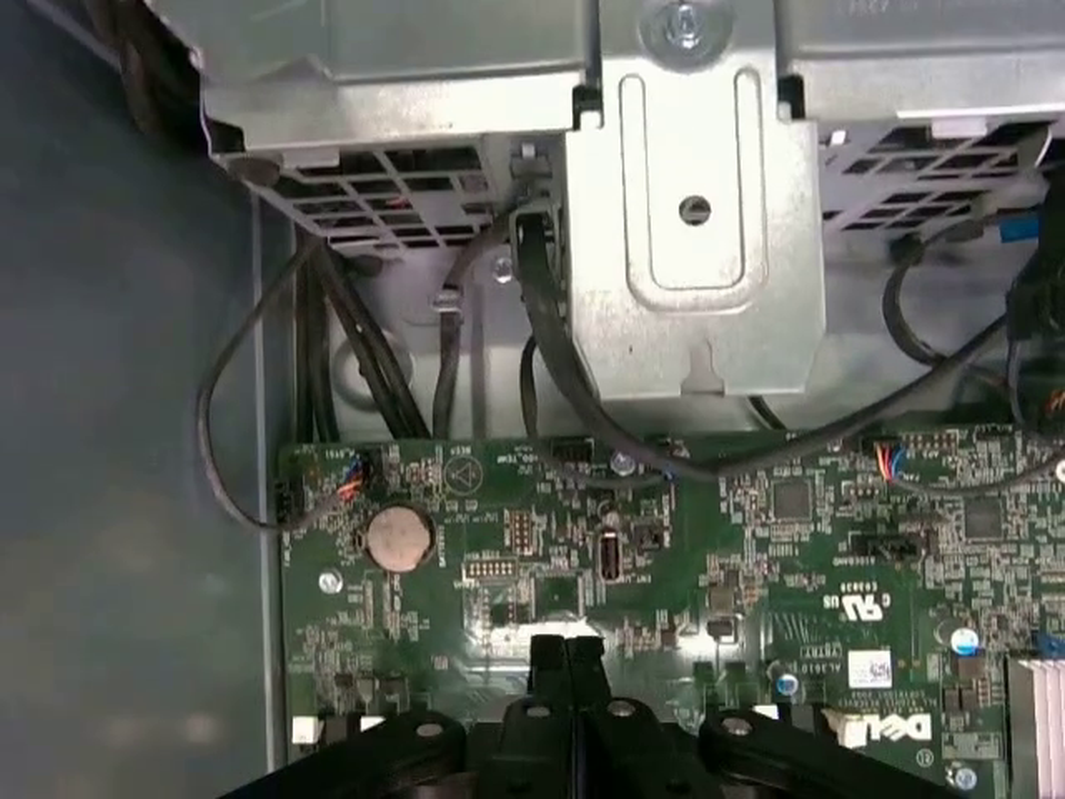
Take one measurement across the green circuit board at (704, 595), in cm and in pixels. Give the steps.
True size ≈ 23.5 cm
Endpoints: (283, 546), (1032, 634)
Size in pixels = sqrt((1032 - 283)^2 + (634 - 546)^2) = 754 px
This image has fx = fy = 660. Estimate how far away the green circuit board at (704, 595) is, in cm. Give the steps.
Depth = focal length * true size / size in pixels = 660 * 23.5 / 754 = 20.6 cm
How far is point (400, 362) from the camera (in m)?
0.226
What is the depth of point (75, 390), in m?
0.124
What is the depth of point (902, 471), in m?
0.203
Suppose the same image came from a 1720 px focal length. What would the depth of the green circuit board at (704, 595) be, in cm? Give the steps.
Depth = focal length * true size / size in pixels = 1720 * 23.5 / 754 = 53.6 cm
